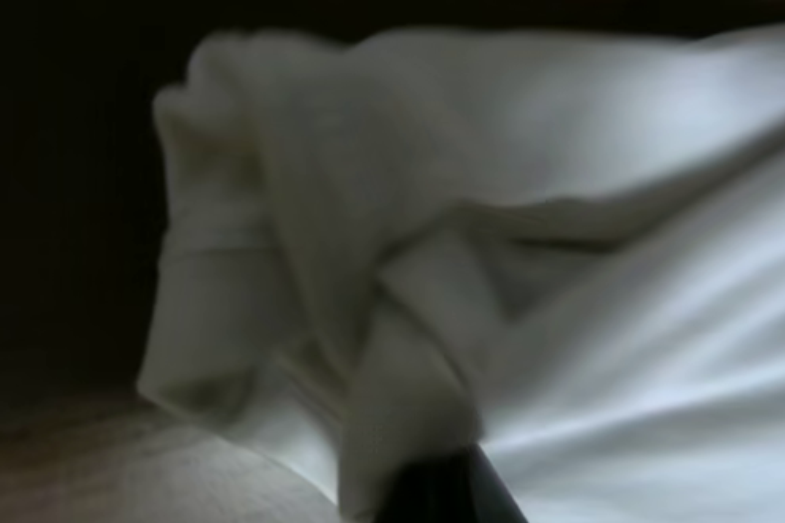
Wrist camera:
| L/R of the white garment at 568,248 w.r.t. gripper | right |
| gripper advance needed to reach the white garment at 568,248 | 0.03 m |
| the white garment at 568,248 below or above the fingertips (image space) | above |
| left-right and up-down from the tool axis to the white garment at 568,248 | right by 0.03 m, up by 0.03 m |
